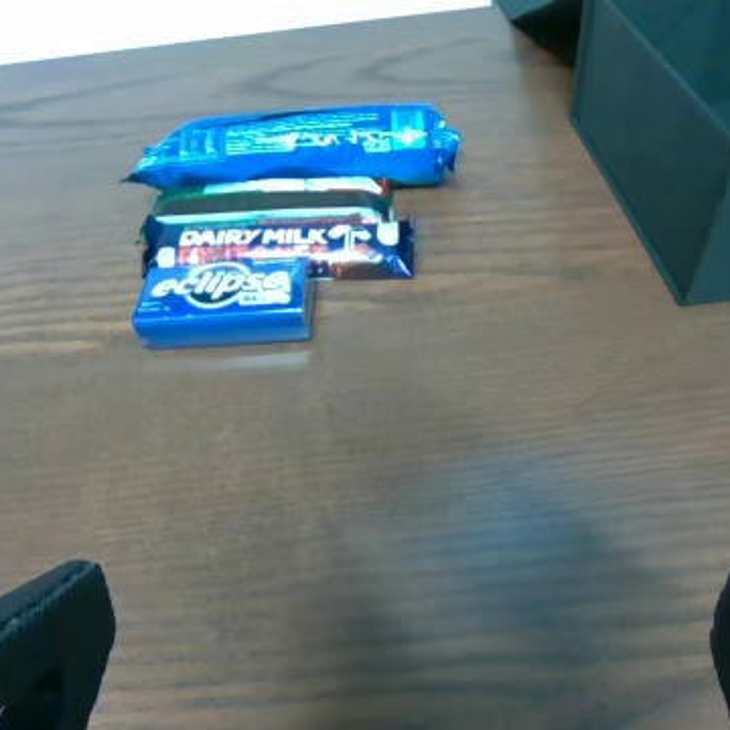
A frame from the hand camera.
Suppose a detector swapped the horizontal pixel positions of the shiny blue foil packet at (394, 142) and the blue wrapper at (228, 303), with x growing rightward. Would the x-value it gives the shiny blue foil packet at (394, 142) be too small or too large?
too small
Sweeping your gaze from the left side of the picture, which of the shiny blue foil packet at (394, 142) or the blue wrapper would you notice earlier?
the blue wrapper
In image coordinates where y increases downward, which object has the bigger y value: the blue wrapper or the shiny blue foil packet at (394, 142)?
the blue wrapper
